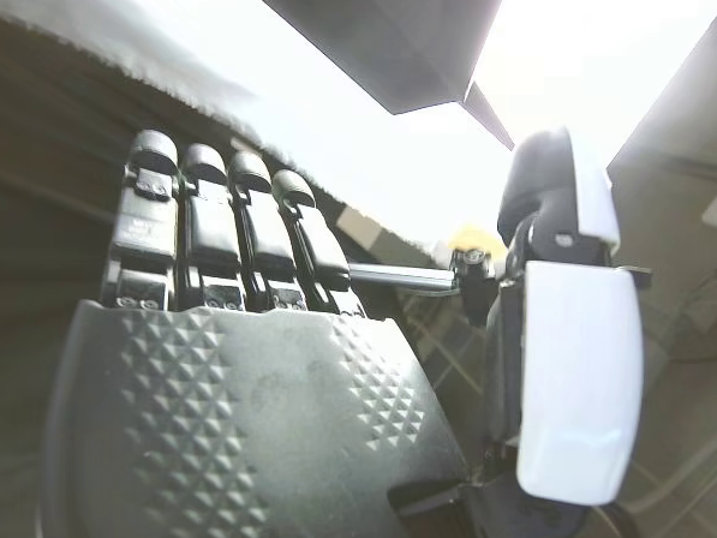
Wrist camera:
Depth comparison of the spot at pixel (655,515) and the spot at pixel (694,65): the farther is the spot at pixel (694,65).
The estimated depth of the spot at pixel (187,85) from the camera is 0.45 m.
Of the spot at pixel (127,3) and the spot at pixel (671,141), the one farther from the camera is the spot at pixel (671,141).
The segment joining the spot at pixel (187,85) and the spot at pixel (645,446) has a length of 2.47 m.
